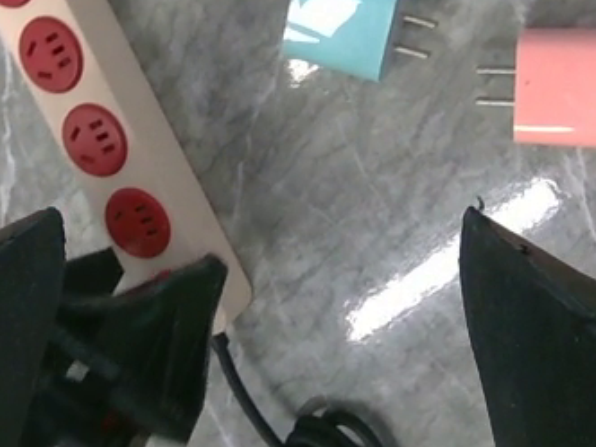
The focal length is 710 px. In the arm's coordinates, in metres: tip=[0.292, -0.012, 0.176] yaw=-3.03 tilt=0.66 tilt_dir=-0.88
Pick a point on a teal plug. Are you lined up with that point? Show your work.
Teal plug: at (347, 6)
Going straight down, the gripper lands at: (434, 64)
Error right in the picture ≈ -0.029 m
Error up in the picture ≈ 0.026 m
Picture right, in the arm's axes = (cos(yaw), sin(yaw)) = (cos(-3.03), sin(-3.03)) = (-0.994, -0.111)
Picture up, in the arm's axes = (-sin(yaw), cos(yaw)) = (0.111, -0.994)
Move = error right × picture right + error up × picture up = -0.029 × (-0.994, -0.111) + 0.026 × (0.111, -0.994) = (0.032, -0.023) m
Target = tip + move = (0.292, -0.012) + (0.032, -0.023) = (0.324, -0.035) m
Length of the move = √(0.032² + (-0.023)²) = 0.039 m
Lined up (within 0.02 m)? 0.039 ≥ 0.02, so no
